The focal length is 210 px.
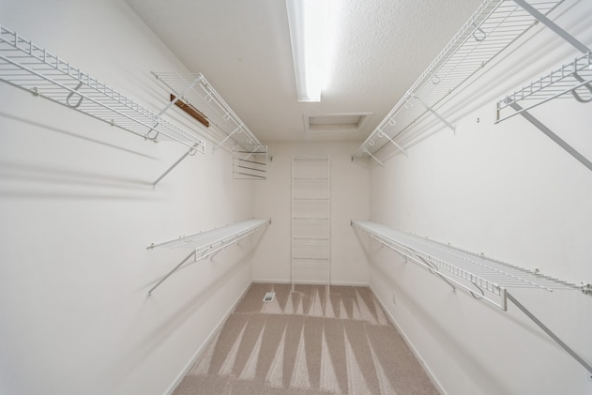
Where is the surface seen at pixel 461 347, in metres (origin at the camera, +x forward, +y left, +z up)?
(1.29, -1.01, -0.91)

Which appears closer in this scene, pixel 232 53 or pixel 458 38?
pixel 458 38

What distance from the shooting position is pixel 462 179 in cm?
131

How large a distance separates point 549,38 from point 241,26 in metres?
1.38

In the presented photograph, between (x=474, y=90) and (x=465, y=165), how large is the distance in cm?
42

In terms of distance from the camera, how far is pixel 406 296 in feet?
6.66

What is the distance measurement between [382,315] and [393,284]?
441mm

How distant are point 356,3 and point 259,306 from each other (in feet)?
9.71

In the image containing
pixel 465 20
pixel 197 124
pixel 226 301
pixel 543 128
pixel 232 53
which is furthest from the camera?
pixel 226 301

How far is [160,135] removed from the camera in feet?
4.19

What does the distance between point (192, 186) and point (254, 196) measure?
1780 millimetres

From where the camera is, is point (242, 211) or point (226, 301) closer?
point (226, 301)

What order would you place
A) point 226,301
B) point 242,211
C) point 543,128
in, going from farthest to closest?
point 242,211, point 226,301, point 543,128

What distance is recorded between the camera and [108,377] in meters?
1.00

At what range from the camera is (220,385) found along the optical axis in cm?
157

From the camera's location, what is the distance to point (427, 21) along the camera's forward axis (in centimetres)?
112

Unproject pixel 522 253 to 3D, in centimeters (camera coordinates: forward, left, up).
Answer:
(92, -99, -25)

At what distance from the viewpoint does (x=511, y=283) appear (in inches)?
30.4

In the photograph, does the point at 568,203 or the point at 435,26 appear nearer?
the point at 568,203

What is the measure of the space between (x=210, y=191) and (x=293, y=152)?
1738 mm

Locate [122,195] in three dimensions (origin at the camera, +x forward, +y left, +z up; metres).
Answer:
(1.07, 0.87, 0.01)

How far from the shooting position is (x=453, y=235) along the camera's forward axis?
138 cm

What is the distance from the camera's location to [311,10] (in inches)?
37.7
